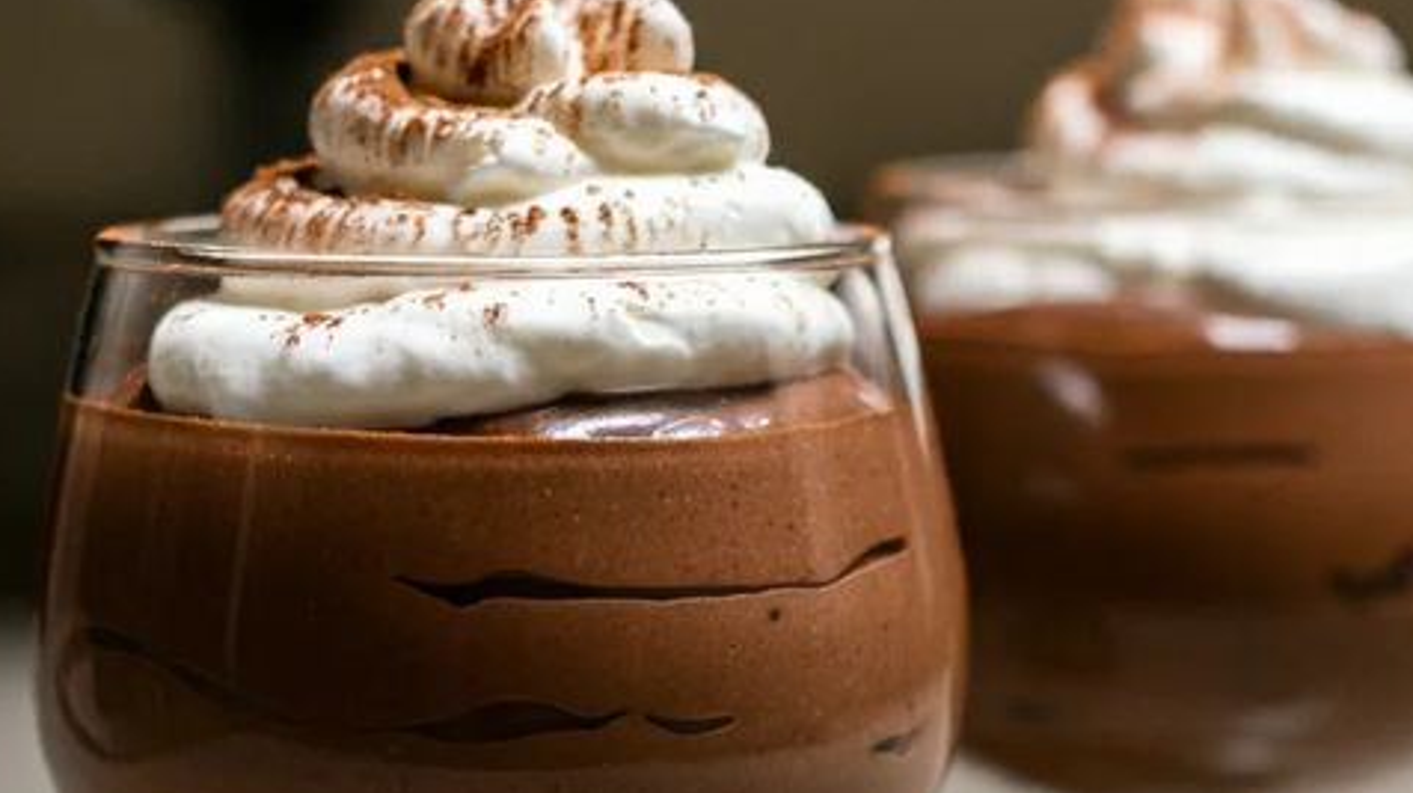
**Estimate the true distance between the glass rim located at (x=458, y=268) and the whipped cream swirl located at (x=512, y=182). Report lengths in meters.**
0.017 m

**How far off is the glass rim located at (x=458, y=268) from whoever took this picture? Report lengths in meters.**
0.574 m

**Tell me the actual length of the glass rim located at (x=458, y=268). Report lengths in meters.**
0.071 m

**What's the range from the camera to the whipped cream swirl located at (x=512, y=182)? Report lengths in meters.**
0.588 m

